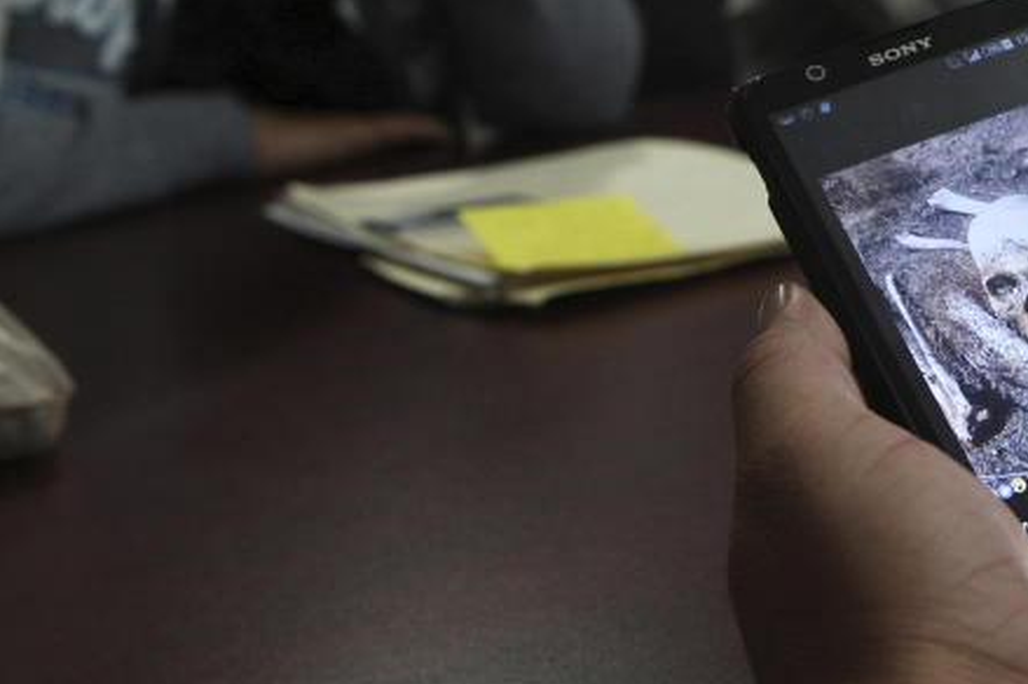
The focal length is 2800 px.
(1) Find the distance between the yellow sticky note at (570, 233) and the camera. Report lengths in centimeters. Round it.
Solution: About 98 centimeters.
